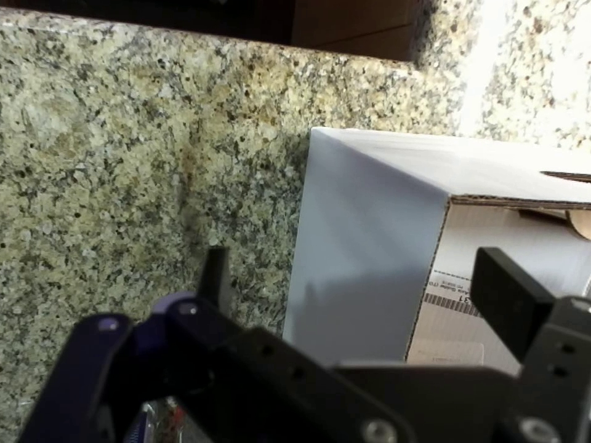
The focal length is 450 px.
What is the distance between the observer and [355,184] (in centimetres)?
34.5

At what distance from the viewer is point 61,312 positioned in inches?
17.58

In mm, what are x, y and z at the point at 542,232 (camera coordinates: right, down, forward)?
(178, 8, 337)

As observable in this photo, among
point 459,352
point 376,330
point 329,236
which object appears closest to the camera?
point 376,330

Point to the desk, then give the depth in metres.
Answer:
(27, 185), 0.405 metres

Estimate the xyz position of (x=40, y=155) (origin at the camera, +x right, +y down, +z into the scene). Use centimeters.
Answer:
(-23.4, -6.1, 40.1)

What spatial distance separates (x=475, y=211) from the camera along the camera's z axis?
0.318 m

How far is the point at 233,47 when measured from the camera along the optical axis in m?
0.418

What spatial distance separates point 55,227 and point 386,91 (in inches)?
14.06

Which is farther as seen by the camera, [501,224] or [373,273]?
[501,224]

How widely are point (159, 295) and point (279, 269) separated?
0.427 feet

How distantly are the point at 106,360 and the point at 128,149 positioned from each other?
1.180 feet

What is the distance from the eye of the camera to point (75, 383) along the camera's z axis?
0.086 metres

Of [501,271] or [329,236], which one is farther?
[329,236]

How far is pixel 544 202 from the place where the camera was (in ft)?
0.757

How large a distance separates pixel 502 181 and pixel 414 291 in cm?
8.5

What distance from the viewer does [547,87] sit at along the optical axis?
20.63 inches

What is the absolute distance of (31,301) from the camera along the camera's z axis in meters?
0.436
